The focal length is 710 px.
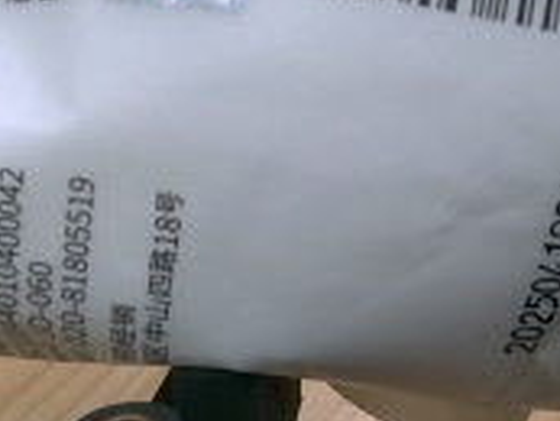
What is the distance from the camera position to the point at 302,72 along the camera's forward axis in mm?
62

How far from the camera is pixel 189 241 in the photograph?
6.4 cm

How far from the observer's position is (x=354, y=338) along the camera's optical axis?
0.217 feet

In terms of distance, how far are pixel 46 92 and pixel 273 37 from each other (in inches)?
0.81

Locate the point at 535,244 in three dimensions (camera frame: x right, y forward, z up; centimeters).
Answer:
(2.3, 6.2, -0.3)

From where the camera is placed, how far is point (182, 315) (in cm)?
6.6

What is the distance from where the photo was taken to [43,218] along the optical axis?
6.5 cm

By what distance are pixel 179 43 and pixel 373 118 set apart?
0.02 metres

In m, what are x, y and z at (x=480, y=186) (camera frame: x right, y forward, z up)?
(0.018, 0.061, 0.002)

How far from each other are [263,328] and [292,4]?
2.9 cm

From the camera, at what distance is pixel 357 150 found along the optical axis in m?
0.06

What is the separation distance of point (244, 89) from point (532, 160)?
2.6 cm

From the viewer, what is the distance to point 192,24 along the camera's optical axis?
64mm

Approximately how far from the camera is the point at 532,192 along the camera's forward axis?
0.199 feet

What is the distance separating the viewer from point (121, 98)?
6.4 centimetres

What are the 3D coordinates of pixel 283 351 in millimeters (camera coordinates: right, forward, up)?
(0, 67, -13)

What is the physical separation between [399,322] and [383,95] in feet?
0.07

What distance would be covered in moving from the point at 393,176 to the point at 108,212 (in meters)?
0.03
